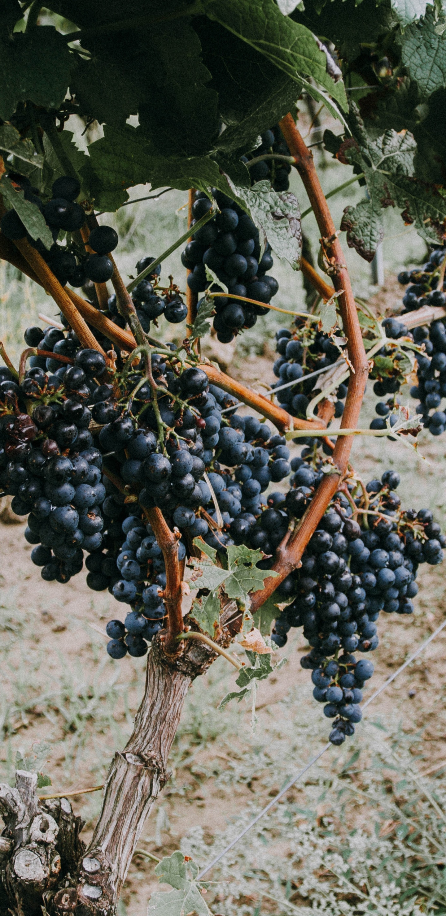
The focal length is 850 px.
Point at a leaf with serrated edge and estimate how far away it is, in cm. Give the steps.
Position in the image: (143, 169)
Edges: (86, 163), (224, 176)
Span in pixels = √((224 - 86)² + (176 - 163)²) = 139 px
True span ≈ 6.4 cm
Depth = focal length × true span / span in pixels = 850 × 6.4 / 139 = 39.1 cm
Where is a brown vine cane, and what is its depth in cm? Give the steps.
Position in the image: (353, 352)
Edges: (254, 612), (291, 117)
Span in pixels = √((291 - 254)² + (612 - 117)²) = 496 px
True span ≈ 29.8 cm
Depth = focal length × true span / span in pixels = 850 × 29.8 / 496 = 51.1 cm
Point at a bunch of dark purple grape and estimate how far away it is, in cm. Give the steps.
Position in the image: (237, 247)
Edges: (218, 339), (268, 130)
Span in pixels = √((268 - 218)² + (339 - 130)²) = 215 px
True span ≈ 12.1 cm
Depth = focal length × true span / span in pixels = 850 × 12.1 / 215 = 47.8 cm
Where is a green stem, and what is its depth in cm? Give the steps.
Position in the image: (341, 432)
Edges: (285, 433), (414, 421)
Span in pixels = √((414 - 285)² + (433 - 421)²) = 130 px
True span ≈ 7.6 cm
Depth = focal length × true span / span in pixels = 850 × 7.6 / 130 = 49.7 cm
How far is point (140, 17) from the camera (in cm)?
34.5
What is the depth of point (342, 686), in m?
0.55
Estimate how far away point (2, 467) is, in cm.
37.7
